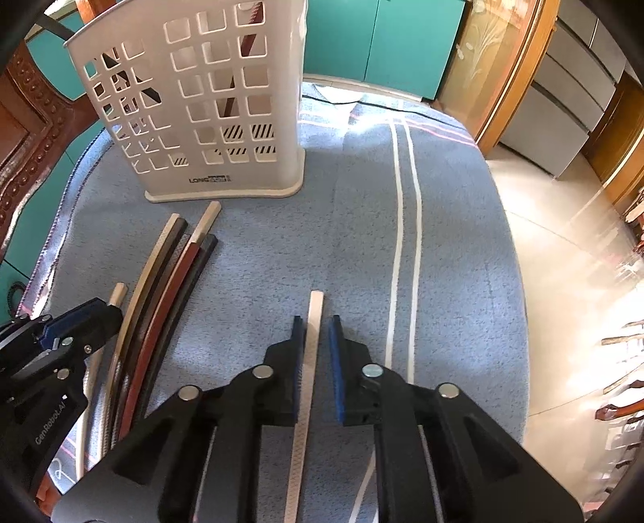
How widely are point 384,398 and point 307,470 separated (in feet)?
0.23

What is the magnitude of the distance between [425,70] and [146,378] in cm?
152.6

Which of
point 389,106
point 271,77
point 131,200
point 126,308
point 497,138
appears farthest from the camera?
point 497,138

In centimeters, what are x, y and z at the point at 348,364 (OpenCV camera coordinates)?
(1.1, 3.7, 8.5)

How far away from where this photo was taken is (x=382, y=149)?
18.1 centimetres

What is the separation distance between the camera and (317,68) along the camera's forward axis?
42.21 inches

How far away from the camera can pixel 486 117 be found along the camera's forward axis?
0.61 m

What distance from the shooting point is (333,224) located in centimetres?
15.5

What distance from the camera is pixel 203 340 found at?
0.393 ft

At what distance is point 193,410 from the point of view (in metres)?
0.06

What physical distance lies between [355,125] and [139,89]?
0.18m

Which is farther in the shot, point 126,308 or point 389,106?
point 389,106

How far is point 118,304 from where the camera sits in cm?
12.2

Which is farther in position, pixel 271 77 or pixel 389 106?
pixel 389 106

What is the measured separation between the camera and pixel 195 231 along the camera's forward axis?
148 millimetres

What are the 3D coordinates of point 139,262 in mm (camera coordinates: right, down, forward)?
(-124, 1, 138)

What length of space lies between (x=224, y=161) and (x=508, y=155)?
1.57m

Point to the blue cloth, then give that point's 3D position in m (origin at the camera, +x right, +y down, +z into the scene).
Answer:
(442, 281), at (0.075, 0.012, 0.136)
